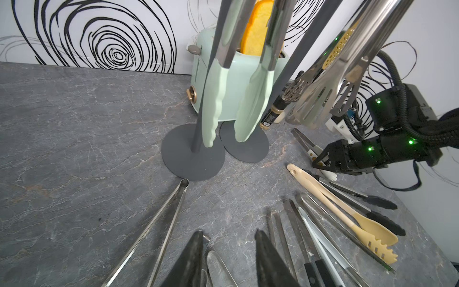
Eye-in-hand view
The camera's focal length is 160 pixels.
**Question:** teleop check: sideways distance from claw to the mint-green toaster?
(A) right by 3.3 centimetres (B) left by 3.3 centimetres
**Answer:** (A) right by 3.3 centimetres

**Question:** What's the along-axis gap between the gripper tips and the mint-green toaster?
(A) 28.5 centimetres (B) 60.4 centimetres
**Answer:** (A) 28.5 centimetres

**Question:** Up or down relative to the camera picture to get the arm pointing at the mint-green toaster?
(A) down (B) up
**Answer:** (B) up

